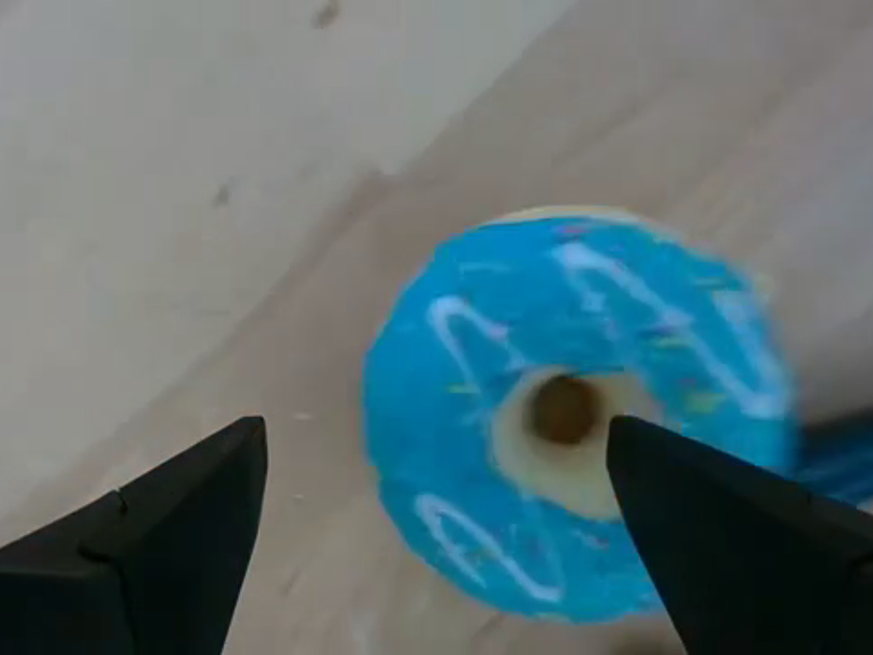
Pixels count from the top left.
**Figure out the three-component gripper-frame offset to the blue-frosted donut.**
Right 0.9 in; up 1.1 in; forward 0.1 in.

